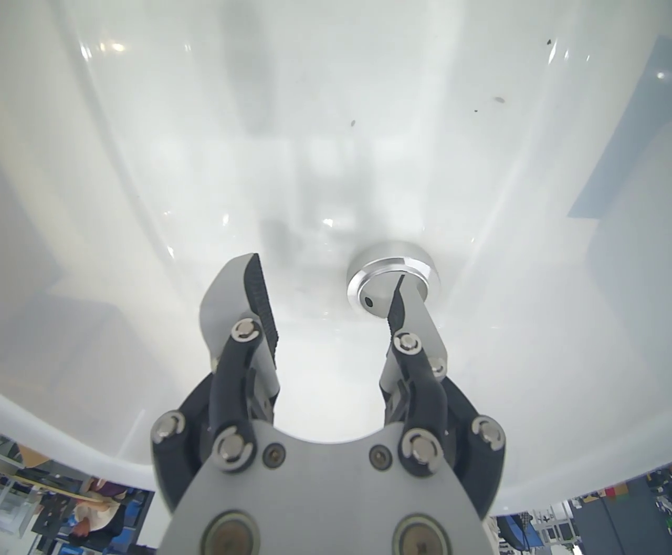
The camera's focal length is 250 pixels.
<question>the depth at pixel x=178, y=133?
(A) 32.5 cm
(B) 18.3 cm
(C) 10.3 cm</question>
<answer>(C) 10.3 cm</answer>
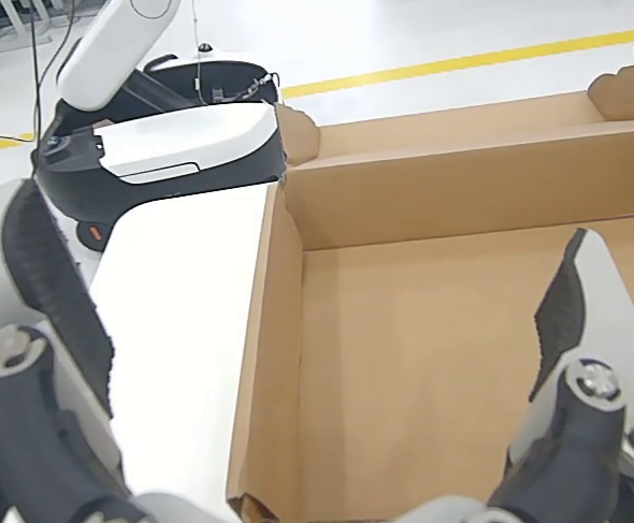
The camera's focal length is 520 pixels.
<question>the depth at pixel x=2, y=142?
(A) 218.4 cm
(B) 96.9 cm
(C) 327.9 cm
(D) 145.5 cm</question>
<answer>(A) 218.4 cm</answer>
